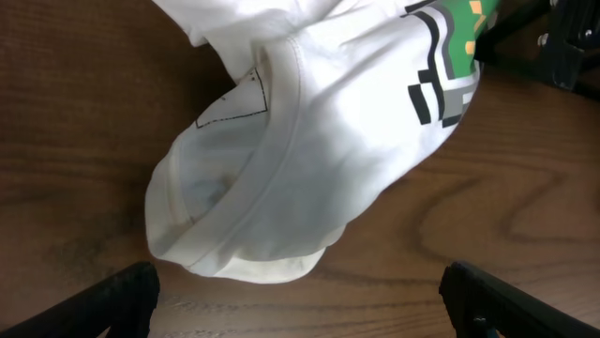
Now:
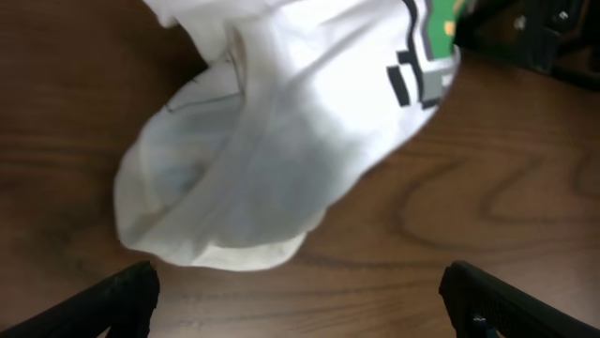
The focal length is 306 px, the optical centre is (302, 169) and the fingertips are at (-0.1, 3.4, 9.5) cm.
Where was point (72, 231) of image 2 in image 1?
[103, 239]
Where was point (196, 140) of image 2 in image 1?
[223, 155]
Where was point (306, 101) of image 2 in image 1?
[328, 120]
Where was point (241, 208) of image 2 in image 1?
[265, 221]
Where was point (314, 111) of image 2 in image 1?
[336, 129]
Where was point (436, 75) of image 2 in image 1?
[457, 93]
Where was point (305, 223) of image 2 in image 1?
[326, 238]
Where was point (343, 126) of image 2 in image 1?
[365, 143]
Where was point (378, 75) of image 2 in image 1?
[399, 94]
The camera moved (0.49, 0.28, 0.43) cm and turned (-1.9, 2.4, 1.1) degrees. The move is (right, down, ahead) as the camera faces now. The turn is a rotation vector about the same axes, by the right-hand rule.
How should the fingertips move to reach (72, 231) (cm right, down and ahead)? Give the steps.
In image 1: (103, 239)
Lens distortion: small
Corrected for the turn = (103, 239) rotated by (1.9, -2.4, -1.1) degrees = (87, 234)
Parallax in x = 87 - 72 = 15 px
Pixels from centre = 87 - 302 = -215 px
Depth = (focal length * move right - pixels from centre * move ahead) / parallax = (306 * 0.49 - (-215) * 0.43) / 15 = (149.94 - (-92.45)) / 15 = 242.39 / 15 = 16.2 cm
Right of the camera ~ -12.4 cm
Down from the camera ~ 3.3 cm
From the fingertips = (right, down, depth) - fingertips = (-12.4, 3.3, 16.2) - (-0.1, 3.4, 9.5) = (-12.3, -0.1, 6.7) cm
Between the fingers? no
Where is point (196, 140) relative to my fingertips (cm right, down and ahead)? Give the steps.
In image 1: (223, 155)
Lens distortion: small
Corrected for the turn = (223, 155) rotated by (1.9, -2.4, -1.1) degrees = (209, 146)
Parallax in x = 209 - 196 = 13 px
Pixels from centre = 209 - 302 = -93 px
Depth = (focal length * move right - pixels from centre * move ahead) / parallax = (306 * 0.49 - (-93) * 0.43) / 13 = (149.94 - (-39.99)) / 13 = 189.93 / 13 = 14.6 cm
Right of the camera = (x - centre x) * depth / focal length = (196 - 302) * 14.6 / 306 = -5.1 cm
Down from the camera = (y - centre y) * depth / focal length = (140 - 169) * 14.6 / 306 = -1.4 cm
From the fingertips = (right, down, depth) - fingertips = (-5.1, -1.4, 14.6) - (-0.1, 3.4, 9.5) = (-5.0, -4.8, 5.1) cm
Between the fingers? no
